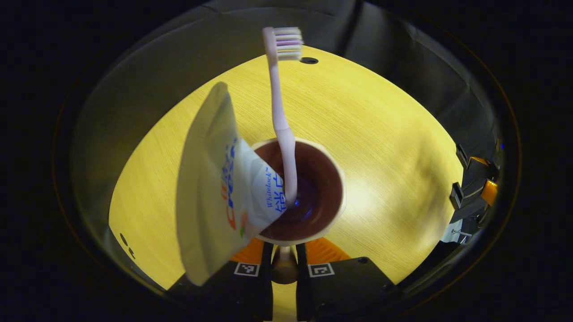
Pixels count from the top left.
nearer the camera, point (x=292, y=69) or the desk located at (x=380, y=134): The desk located at (x=380, y=134)
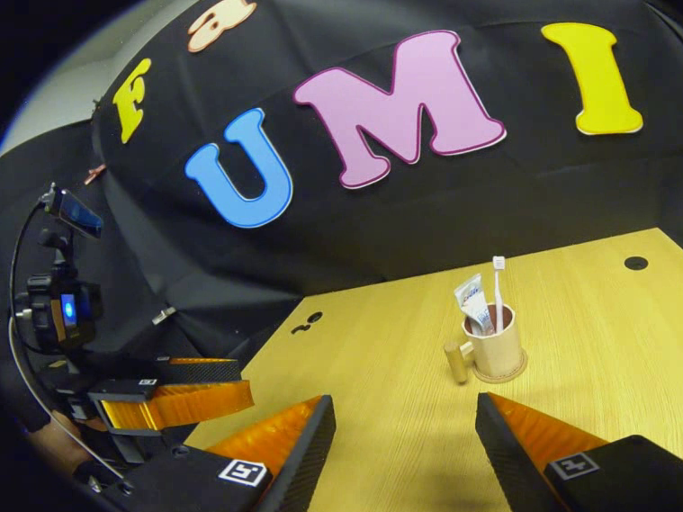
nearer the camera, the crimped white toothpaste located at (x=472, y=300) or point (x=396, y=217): The crimped white toothpaste located at (x=472, y=300)
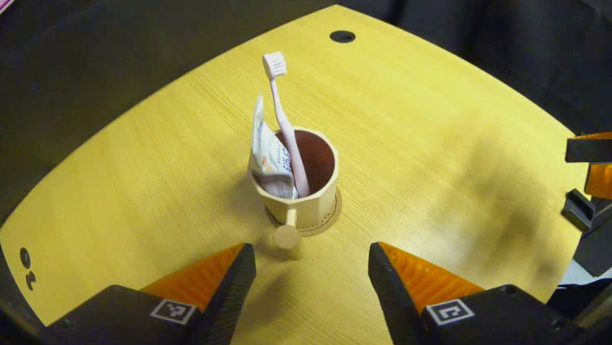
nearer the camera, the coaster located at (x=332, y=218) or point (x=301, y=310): Point (x=301, y=310)
